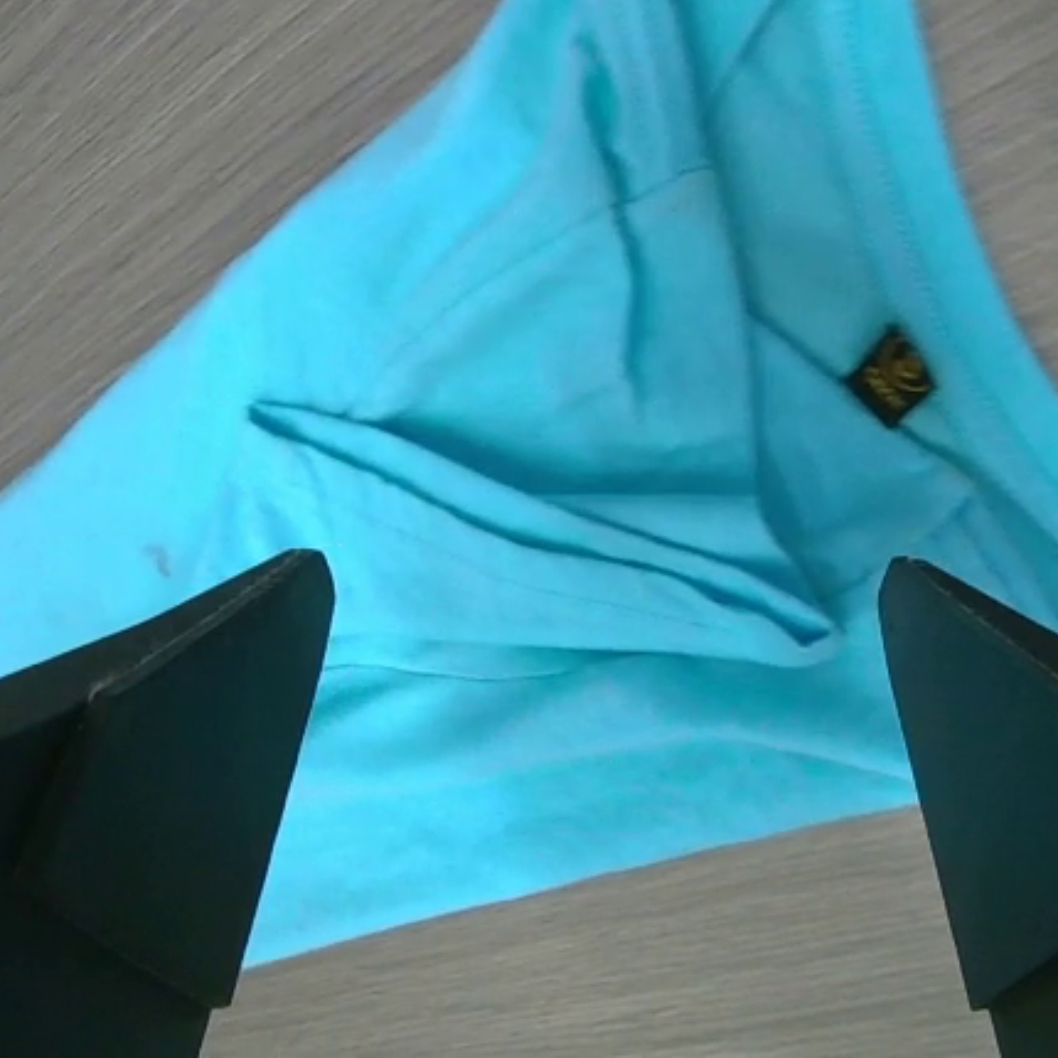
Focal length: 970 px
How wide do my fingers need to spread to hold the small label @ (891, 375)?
1.6 cm.
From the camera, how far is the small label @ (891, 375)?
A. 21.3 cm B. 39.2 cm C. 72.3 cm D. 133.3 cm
A. 21.3 cm
